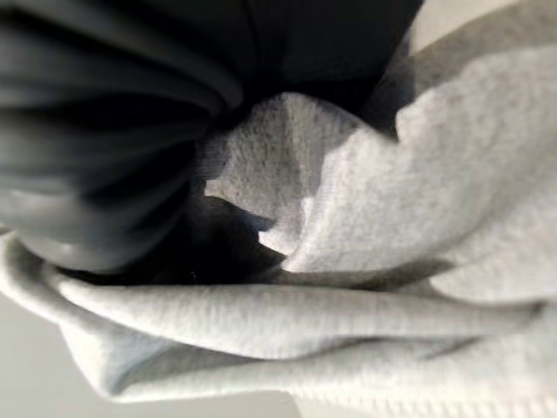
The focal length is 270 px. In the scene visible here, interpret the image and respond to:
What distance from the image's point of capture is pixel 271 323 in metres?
0.063

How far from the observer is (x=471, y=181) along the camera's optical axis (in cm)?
6.5

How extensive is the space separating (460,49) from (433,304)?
61mm

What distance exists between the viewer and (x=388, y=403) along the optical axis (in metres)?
0.065

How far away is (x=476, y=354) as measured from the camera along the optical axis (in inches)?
2.33

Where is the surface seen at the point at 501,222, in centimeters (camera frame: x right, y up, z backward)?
(5.6, 0.0, -6.5)

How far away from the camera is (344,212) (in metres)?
0.070

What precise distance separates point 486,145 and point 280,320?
0.203 feet

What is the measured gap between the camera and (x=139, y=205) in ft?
0.178

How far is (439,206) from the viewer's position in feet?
0.222

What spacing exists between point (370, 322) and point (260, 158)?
0.049m

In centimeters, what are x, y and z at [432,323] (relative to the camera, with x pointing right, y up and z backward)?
(3.8, -2.3, -6.3)

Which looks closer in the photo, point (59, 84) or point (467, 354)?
point (59, 84)

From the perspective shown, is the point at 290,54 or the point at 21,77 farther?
the point at 290,54

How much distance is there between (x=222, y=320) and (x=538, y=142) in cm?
8.0

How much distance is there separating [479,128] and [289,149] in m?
0.043

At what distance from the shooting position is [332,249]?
0.241 feet

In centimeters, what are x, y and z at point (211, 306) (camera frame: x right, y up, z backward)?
(-1.2, -1.9, -6.2)

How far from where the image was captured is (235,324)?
62 mm

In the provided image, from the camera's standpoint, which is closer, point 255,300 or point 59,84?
point 59,84

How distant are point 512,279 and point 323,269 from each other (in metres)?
0.041
